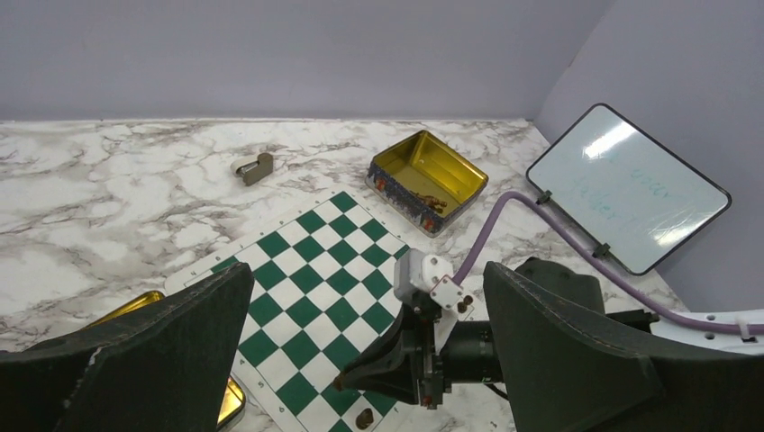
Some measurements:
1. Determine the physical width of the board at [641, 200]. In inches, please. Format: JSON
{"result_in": 8.2}
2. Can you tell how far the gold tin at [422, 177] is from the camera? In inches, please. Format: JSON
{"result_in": 30.5}
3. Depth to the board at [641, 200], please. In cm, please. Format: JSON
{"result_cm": 73.5}
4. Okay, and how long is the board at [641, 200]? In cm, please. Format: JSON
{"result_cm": 29.6}
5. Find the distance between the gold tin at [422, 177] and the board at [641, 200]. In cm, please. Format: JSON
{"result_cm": 41.6}
